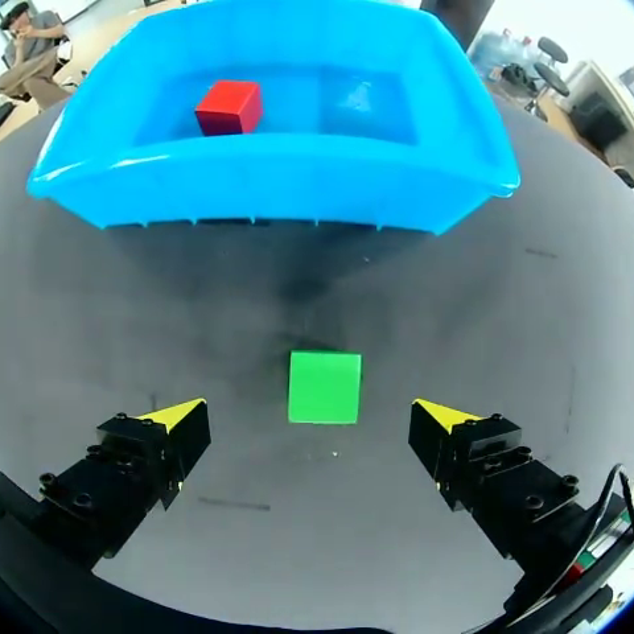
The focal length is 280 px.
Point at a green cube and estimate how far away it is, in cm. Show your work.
Location: (324, 395)
Edges: (290, 385), (360, 390)
Size in the image = sqrt((360 - 290)^2 + (390 - 385)^2) = 70 px
True size ≈ 2.9 cm
Depth = focal length * true size / size in the image = 280 * 2.9 / 70 = 11.6 cm
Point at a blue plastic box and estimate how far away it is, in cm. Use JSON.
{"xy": [379, 132], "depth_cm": 15.5}
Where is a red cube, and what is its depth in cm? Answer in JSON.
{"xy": [230, 108], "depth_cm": 11.9}
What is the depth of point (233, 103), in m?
0.119
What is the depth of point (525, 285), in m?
0.154
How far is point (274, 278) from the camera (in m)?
0.143
